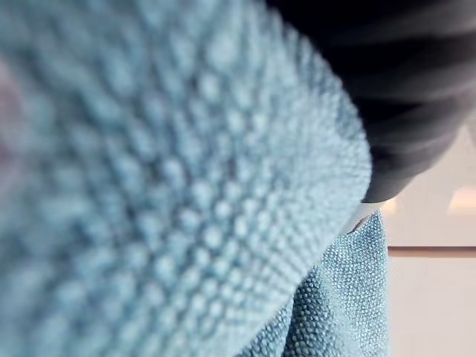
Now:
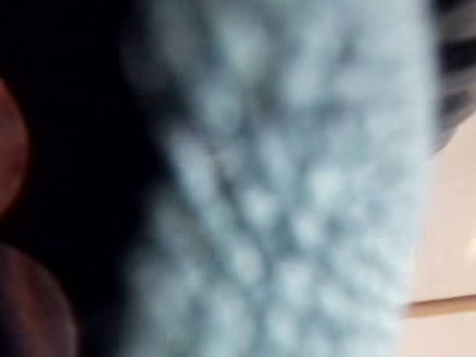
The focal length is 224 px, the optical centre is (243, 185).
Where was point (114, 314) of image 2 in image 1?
on the gripper
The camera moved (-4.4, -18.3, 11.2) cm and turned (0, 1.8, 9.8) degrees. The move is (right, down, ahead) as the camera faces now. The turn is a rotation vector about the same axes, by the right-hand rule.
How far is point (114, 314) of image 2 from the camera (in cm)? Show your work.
Same point in image 1: it moves with the camera, so can't triangulate
Estimated depth ≈ 3.4 cm
